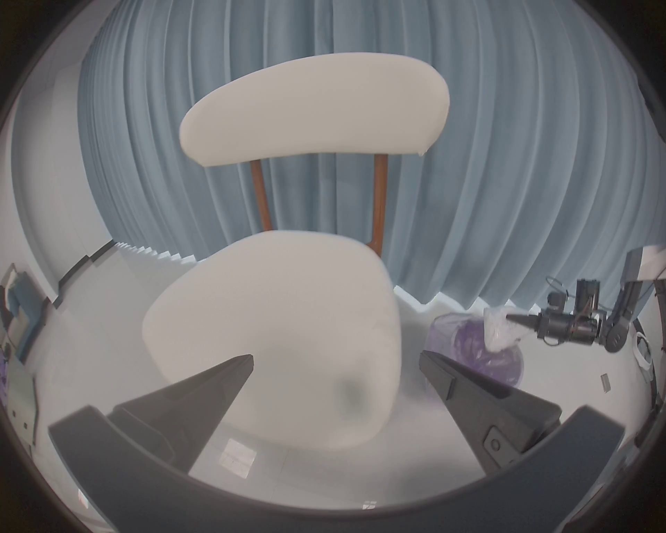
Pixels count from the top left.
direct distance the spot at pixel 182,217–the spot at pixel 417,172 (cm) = 115
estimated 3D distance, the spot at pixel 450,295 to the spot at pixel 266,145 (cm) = 90
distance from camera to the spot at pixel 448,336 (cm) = 41
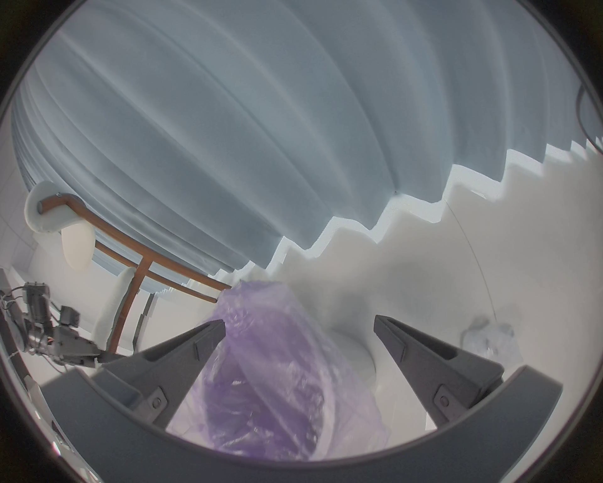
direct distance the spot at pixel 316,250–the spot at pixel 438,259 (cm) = 34
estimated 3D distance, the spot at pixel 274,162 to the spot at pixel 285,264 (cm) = 35
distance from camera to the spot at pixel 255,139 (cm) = 31
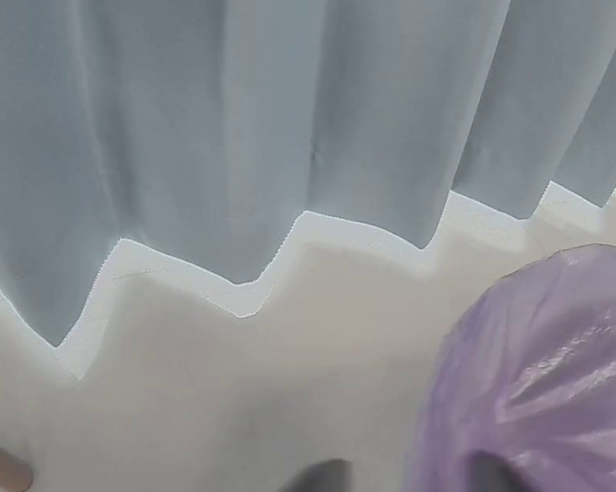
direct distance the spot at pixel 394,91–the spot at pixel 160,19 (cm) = 22
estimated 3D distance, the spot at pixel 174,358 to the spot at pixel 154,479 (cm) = 11
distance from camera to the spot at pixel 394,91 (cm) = 38
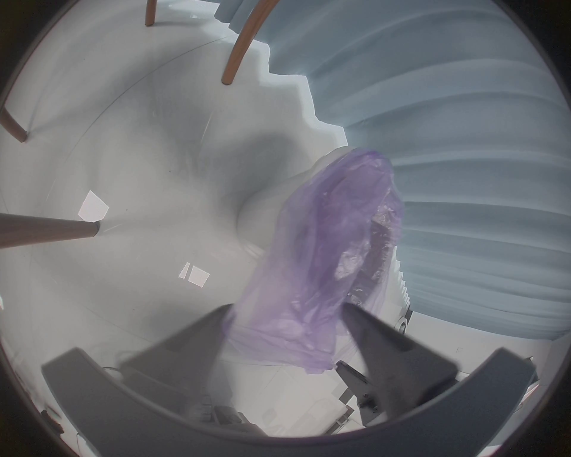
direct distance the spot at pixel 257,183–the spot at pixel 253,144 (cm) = 10
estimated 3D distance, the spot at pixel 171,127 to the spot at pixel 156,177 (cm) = 11
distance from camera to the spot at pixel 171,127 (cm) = 23
